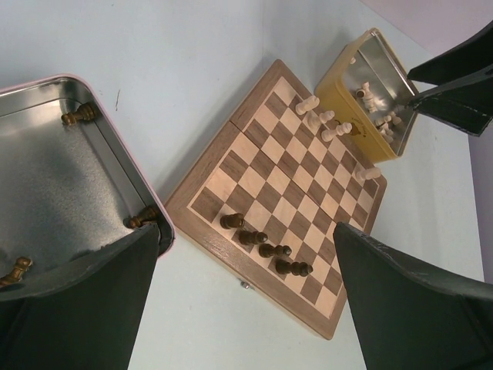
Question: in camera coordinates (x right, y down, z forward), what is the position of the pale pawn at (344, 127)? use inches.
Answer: 5.3, -3.3, 16.5

